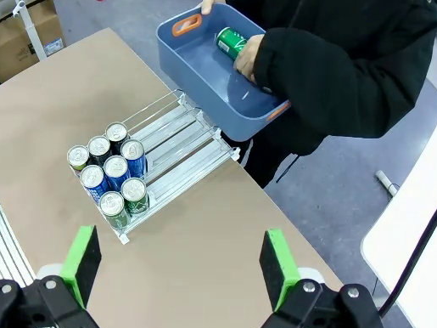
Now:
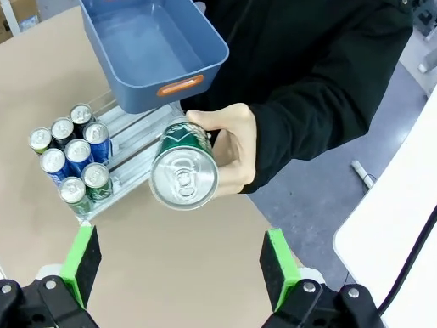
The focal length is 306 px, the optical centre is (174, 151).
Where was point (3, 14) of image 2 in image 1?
[28, 37]
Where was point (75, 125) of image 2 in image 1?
[111, 142]
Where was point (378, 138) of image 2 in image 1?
[401, 148]
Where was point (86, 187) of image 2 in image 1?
[125, 200]
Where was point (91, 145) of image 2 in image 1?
[128, 161]
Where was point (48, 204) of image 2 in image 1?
[86, 219]
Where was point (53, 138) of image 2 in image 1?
[90, 156]
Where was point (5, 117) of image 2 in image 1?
[40, 136]
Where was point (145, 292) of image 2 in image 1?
[181, 302]
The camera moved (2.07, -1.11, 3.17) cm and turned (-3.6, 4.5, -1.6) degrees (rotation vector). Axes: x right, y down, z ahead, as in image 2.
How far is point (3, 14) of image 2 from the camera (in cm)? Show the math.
Same point in image 1: (28, 37)
Lens distortion: too large to triangulate
Estimated depth ≈ 162.9 cm
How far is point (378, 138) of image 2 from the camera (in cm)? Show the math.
Same point in image 1: (401, 148)
Lens distortion: too large to triangulate
Estimated depth ≈ 200.0 cm
